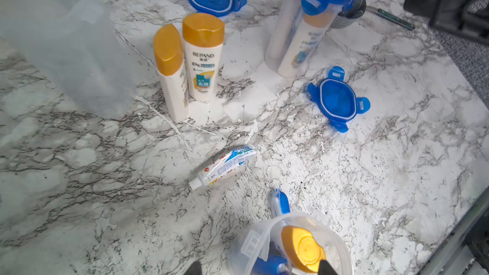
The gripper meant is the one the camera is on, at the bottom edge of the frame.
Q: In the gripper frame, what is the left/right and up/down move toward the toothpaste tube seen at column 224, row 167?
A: 1.7 in left / 1.8 in down
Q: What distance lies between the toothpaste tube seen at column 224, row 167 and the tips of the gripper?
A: 7.1 in
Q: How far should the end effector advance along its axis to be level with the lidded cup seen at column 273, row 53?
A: 11.6 in
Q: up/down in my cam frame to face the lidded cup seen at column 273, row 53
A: up
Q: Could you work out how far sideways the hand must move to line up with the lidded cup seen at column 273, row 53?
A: 1.1 in right
